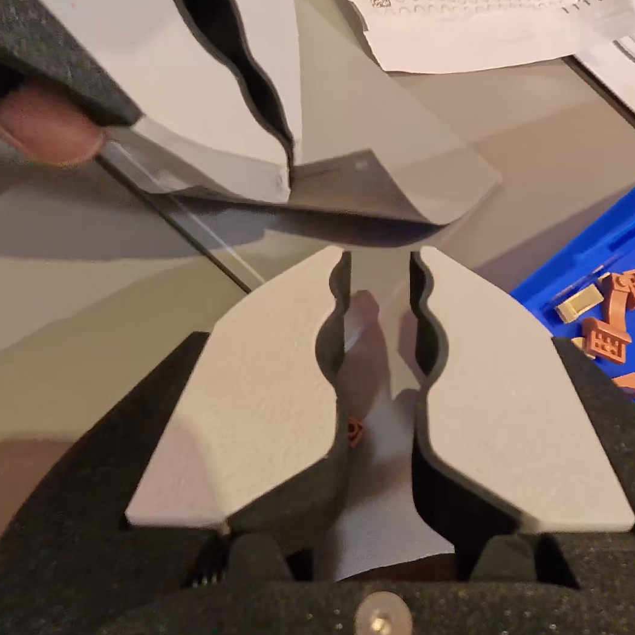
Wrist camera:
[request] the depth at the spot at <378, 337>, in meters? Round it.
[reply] 0.17
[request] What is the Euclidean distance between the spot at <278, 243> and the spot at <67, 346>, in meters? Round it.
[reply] 0.07
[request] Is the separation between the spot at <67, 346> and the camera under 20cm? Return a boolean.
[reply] true
